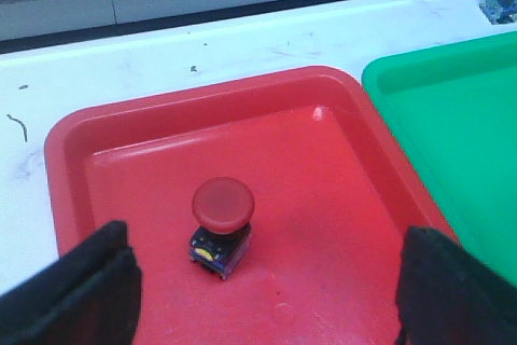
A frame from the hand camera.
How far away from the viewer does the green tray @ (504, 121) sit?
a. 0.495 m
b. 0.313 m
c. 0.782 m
a
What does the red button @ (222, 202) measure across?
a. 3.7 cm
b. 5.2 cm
a
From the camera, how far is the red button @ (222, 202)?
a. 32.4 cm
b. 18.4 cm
a
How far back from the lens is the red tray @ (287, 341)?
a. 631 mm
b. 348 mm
b
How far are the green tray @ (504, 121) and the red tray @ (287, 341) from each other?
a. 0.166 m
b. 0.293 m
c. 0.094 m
b
